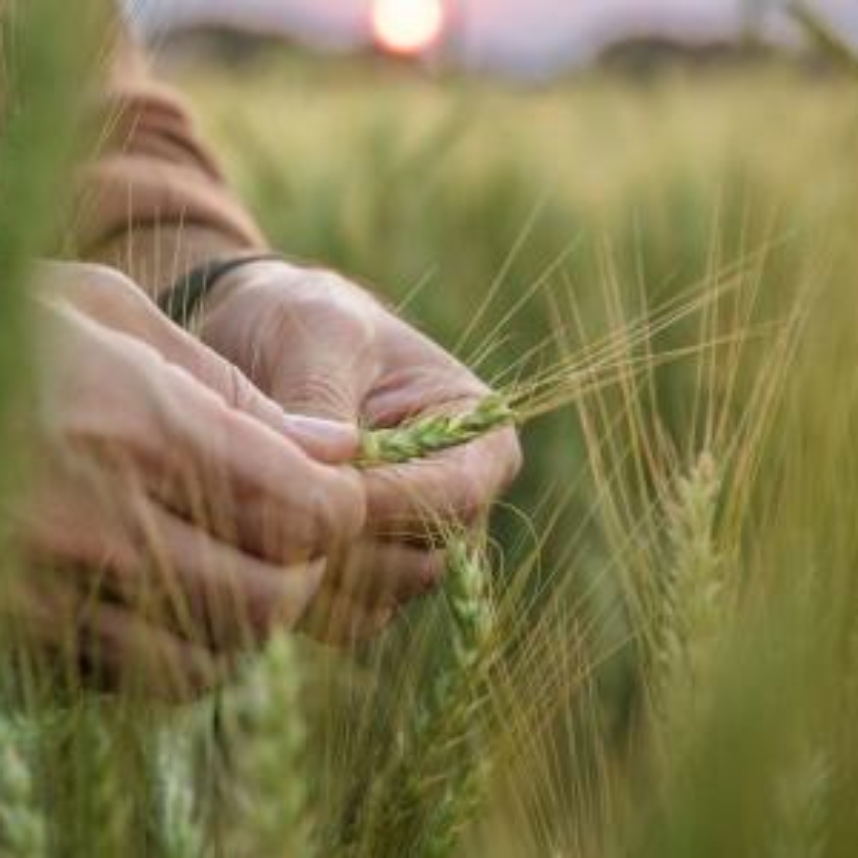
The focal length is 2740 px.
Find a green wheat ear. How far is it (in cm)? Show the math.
Pixel: (436, 433)
Endpoints: (358, 456), (516, 410)
Size in pixels = √((516 − 358)² + (456 − 410)²) = 165 px
True size ≈ 4.5 cm
Distance = focal length × true size / size in pixels = 2740 × 4.5 / 165 = 74.7 cm
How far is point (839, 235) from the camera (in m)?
0.872
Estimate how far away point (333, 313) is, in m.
0.950
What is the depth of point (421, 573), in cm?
90.7
